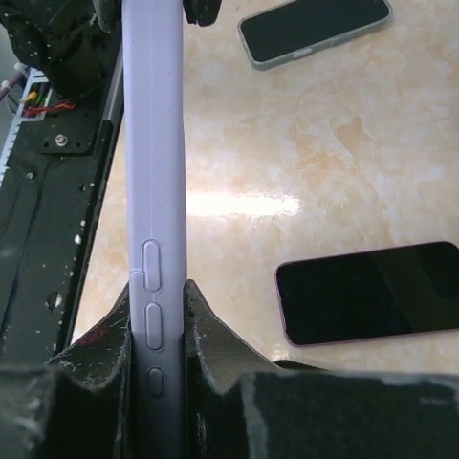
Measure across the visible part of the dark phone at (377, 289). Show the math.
True span ≈ 6.9 cm
Edges: (373, 251), (384, 337)
Span in pixels = √((384 - 373)² + (337 - 251)²) = 87 px
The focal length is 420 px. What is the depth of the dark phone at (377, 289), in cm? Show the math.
Distance = focal length · true span / span in pixels = 420 · 6.9 / 87 = 33.3 cm
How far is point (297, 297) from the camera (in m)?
0.34
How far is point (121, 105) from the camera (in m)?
0.49
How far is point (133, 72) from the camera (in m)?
0.08
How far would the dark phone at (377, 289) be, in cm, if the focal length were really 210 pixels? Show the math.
Distance = focal length · true span / span in pixels = 210 · 6.9 / 87 = 16.7 cm
